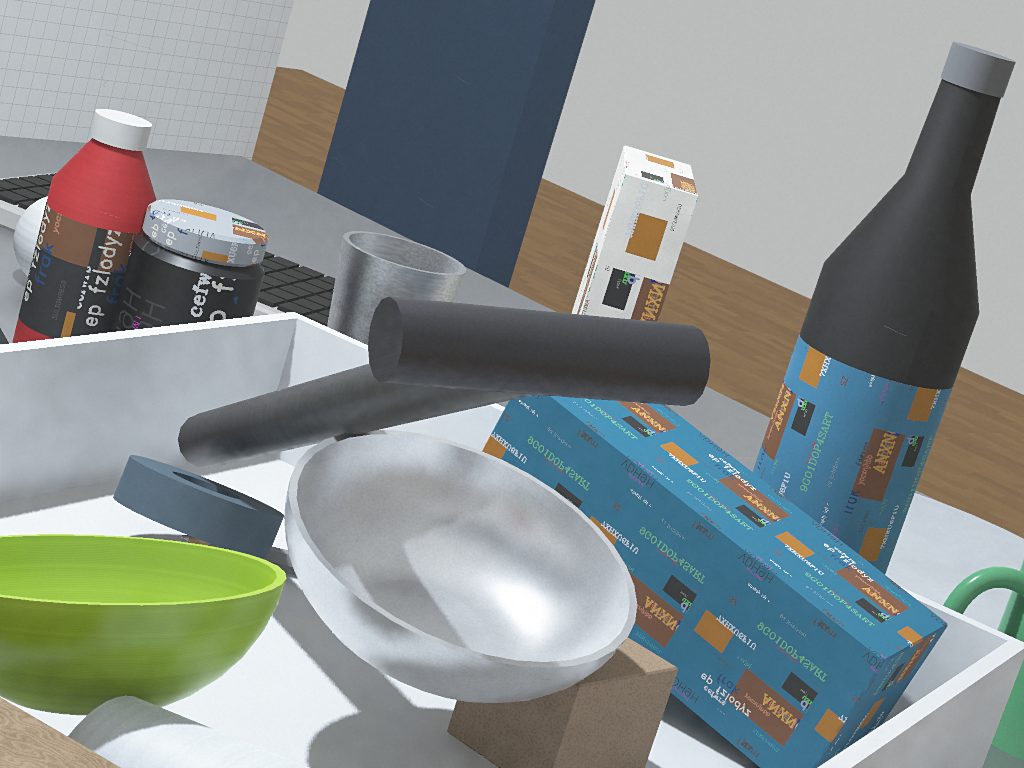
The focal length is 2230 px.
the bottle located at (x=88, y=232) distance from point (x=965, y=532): 0.553 meters
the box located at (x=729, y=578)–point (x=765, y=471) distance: 0.147 meters
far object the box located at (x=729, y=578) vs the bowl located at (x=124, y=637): the box
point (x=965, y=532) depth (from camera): 1.342 meters
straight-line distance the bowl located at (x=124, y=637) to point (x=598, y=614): 0.235 meters
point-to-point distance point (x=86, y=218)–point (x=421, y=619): 0.403 meters
